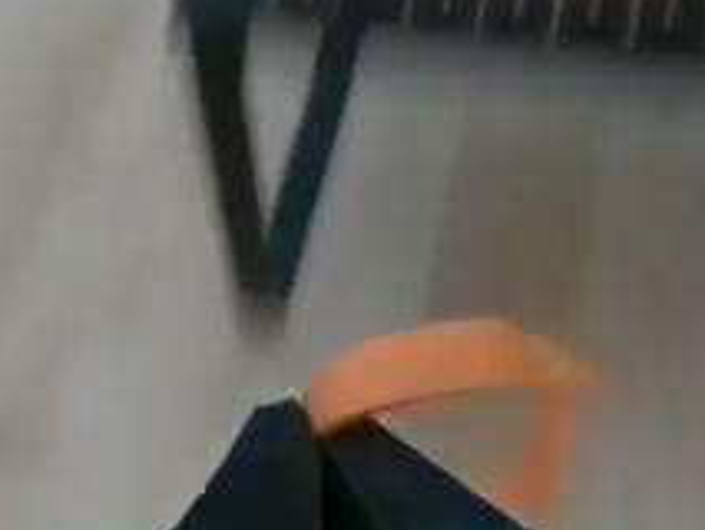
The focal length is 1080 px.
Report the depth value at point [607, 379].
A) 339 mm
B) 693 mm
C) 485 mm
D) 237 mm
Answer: A
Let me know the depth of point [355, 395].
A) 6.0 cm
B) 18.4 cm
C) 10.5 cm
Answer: C
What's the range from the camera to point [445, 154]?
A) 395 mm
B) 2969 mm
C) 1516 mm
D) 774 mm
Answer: A
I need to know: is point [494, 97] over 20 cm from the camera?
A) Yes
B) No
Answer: A
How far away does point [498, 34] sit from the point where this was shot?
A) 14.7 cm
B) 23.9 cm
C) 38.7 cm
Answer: B
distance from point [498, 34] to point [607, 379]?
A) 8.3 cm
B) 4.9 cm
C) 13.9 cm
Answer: C
